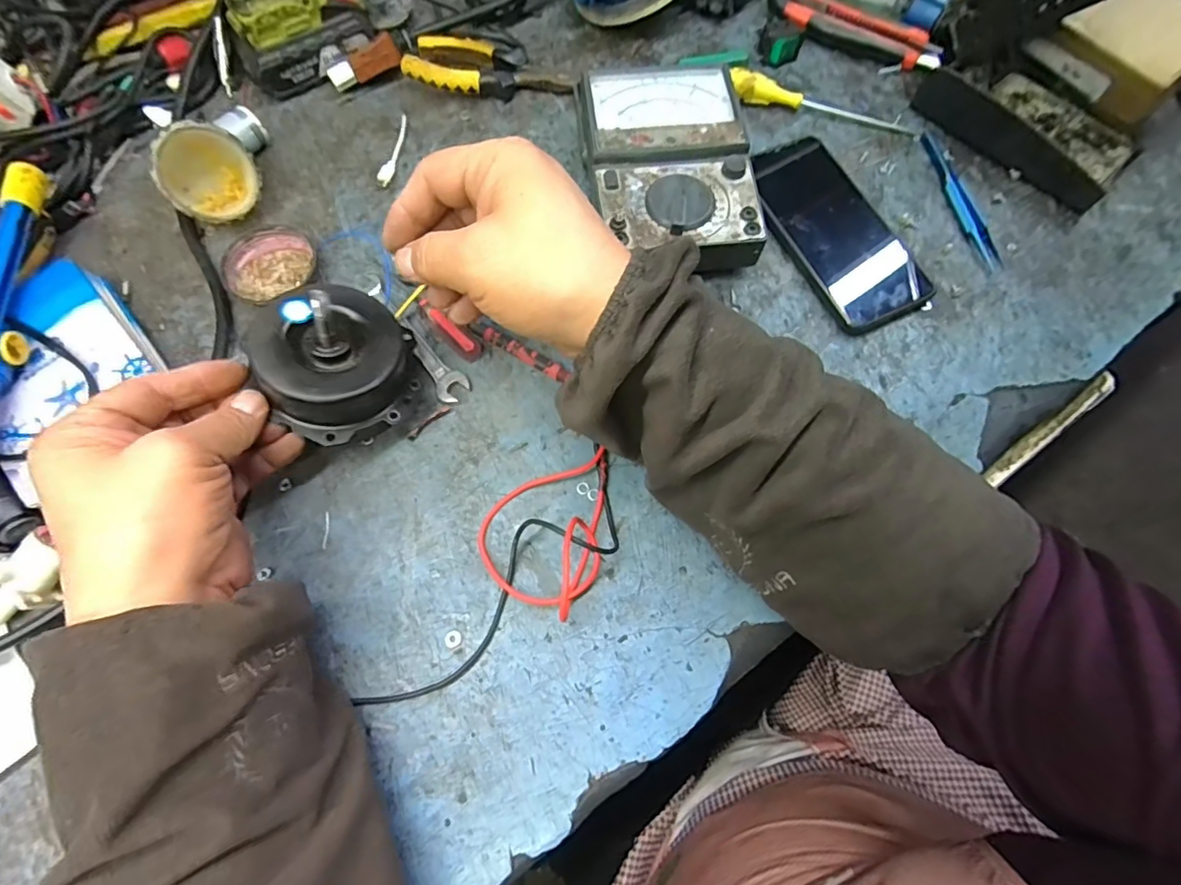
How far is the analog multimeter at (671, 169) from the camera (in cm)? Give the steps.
Edge pixels: (701, 67), (701, 272)
Actual size across the view ≈ 15.0 cm
Size in the image = 272 - 67 = 205 px
Focal length ≈ 530 px
Distance = focal length × actual size / size in the image = 530 × 15.0 / 205 = 38.8 cm
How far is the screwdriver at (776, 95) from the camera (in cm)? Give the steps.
Edge pixels: (729, 76), (917, 139)
Actual size across the view ≈ 16.3 cm
Size in the image = √((917 - 729)² + (139 - 76)²) = 198 px
Distance = focal length × actual size / size in the image = 530 × 16.3 / 198 = 43.6 cm
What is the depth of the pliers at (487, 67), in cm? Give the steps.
Edge pixels: (401, 58), (575, 85)
Actual size across the view ≈ 14.6 cm
Size in the image = √((575 - 401)² + (85 - 58)²) = 176 px
Distance = focal length × actual size / size in the image = 530 × 14.6 / 176 = 44.0 cm
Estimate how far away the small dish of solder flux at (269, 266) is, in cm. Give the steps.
Edge pixels: (226, 284), (311, 243)
Actual size across the view ≈ 6.7 cm
Size in the image = √((311 - 226)² + (284 - 243)²) = 94 px
Distance = focal length × actual size / size in the image = 530 × 6.7 / 94 = 37.8 cm
